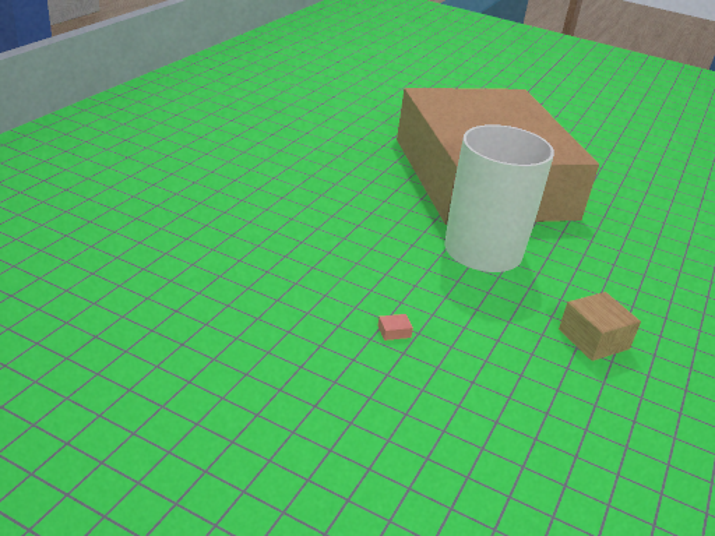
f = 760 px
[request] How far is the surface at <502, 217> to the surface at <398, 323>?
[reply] ~0.185 m
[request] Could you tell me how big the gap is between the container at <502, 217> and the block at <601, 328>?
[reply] ~0.113 m
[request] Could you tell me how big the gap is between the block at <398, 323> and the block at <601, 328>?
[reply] ~0.170 m
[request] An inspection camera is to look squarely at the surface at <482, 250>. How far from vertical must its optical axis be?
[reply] ~88 deg
